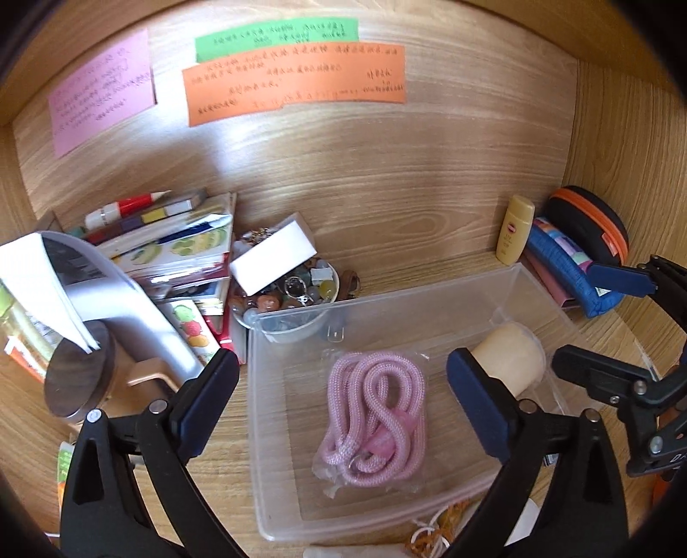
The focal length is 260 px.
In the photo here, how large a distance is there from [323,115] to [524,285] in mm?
254

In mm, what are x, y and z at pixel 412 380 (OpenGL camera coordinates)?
(57, -85, -201)

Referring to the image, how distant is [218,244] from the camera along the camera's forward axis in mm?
168

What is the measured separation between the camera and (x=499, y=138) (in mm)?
260

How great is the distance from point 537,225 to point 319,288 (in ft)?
1.046

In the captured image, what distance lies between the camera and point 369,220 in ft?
0.972

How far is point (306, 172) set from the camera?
0.246m

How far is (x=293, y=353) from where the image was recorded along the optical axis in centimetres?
24.1

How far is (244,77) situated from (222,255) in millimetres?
160

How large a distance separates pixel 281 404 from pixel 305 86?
0.287 m

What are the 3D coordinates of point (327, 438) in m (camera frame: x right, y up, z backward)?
(-0.012, -0.121, -0.172)

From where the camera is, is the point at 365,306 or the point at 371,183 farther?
the point at 371,183

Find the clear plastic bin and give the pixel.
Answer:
(522, 283)

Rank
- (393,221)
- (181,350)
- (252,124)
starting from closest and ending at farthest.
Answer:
(181,350)
(252,124)
(393,221)

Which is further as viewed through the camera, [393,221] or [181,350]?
[393,221]

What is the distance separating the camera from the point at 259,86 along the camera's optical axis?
179 mm

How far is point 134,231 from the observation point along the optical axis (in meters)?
0.169

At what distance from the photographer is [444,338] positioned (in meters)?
0.256
